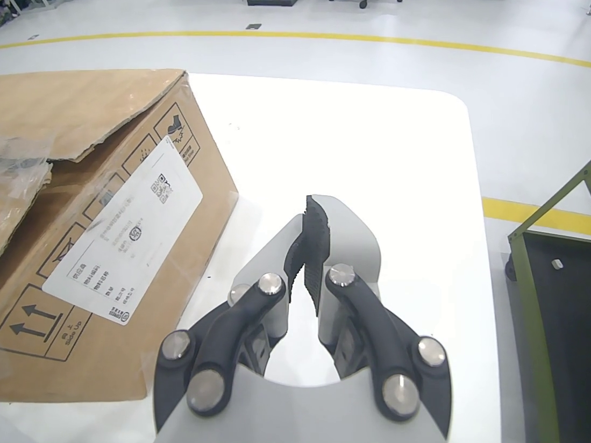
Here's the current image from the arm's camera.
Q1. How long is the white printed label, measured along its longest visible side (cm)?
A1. It's about 12.8 cm long.

